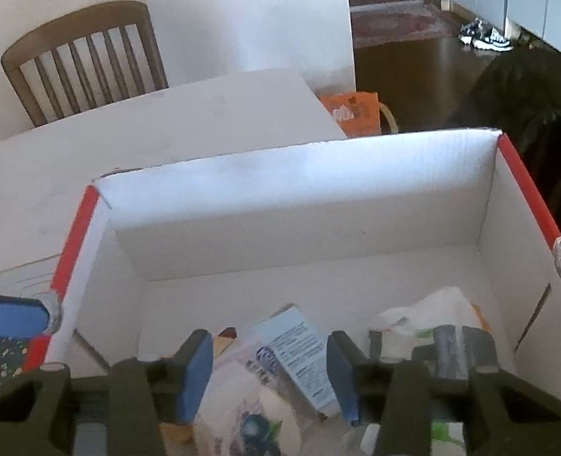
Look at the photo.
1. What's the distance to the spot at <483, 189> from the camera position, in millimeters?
It's 289 millimeters away.
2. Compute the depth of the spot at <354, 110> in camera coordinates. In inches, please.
Maybe 50.1 inches.
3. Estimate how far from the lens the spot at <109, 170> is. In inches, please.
It's 19.1 inches away.
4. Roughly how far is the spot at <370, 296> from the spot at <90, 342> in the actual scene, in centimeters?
approx 19.5 centimeters
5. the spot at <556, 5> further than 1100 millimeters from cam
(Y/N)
Y
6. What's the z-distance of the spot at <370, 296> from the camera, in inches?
Somewhere near 12.4 inches.
